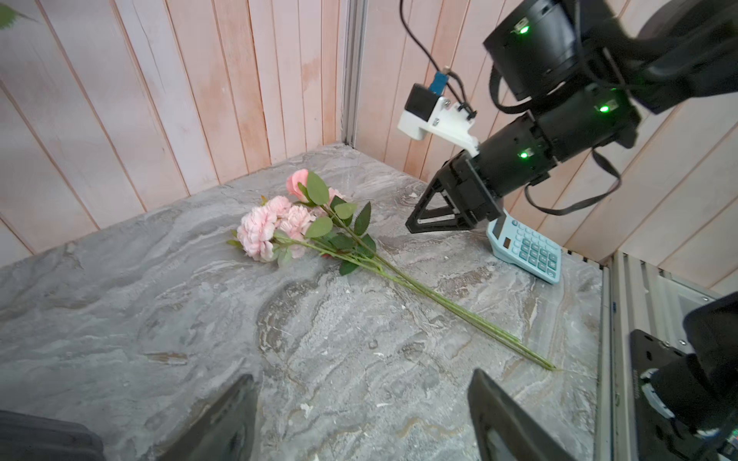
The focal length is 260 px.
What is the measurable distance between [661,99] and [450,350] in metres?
0.298

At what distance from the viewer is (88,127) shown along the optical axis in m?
0.364

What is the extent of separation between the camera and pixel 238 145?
1.810ft

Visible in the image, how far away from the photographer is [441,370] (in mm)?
321

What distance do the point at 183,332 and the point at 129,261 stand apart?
161 millimetres

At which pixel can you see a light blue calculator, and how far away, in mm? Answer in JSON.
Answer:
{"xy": [527, 247], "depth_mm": 470}

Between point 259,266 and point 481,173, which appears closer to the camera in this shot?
point 481,173

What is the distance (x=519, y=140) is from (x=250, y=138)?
526mm

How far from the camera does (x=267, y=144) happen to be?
60.7cm

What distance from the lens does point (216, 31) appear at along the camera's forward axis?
0.436 m

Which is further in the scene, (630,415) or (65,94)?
(65,94)

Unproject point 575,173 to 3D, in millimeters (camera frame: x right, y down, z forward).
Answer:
(420, -116, 509)

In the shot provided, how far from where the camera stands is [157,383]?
27.9 cm

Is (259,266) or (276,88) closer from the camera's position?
(259,266)

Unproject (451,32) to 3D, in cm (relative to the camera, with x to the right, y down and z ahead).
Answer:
(18.6, -39.9, 54.0)

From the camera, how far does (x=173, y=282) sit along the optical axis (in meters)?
0.369

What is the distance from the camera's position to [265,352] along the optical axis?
31.5cm

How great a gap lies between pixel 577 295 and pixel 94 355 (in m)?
0.683
